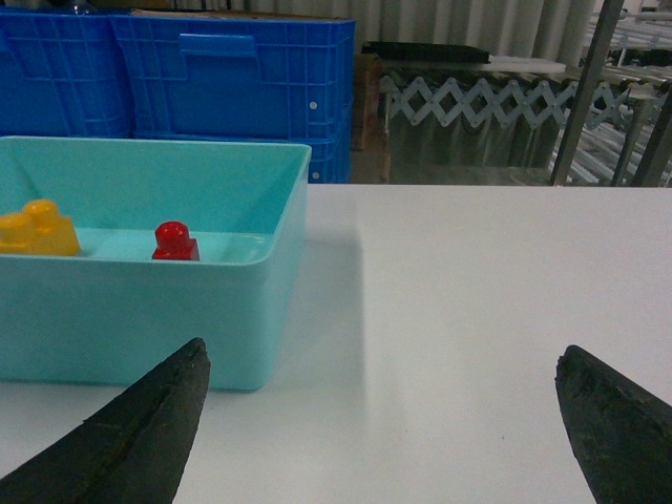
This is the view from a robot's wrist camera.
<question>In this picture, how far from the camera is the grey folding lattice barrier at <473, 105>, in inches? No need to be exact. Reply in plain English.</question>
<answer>The grey folding lattice barrier at <473, 105> appears at a camera distance of 59 in.</answer>
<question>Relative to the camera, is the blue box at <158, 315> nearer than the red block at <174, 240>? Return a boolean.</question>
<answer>true</answer>
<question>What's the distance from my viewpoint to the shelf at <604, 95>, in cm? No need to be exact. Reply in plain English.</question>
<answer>The estimated depth of the shelf at <604, 95> from the camera is 148 cm.</answer>
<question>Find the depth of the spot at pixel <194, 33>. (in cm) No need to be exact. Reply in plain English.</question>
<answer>The depth of the spot at pixel <194, 33> is 55 cm.</answer>
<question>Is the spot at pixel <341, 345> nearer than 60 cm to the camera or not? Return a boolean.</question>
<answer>true</answer>
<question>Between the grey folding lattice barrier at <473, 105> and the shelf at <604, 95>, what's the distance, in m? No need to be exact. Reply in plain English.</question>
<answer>The estimated distance from the shelf at <604, 95> to the grey folding lattice barrier at <473, 105> is 0.47 m.</answer>
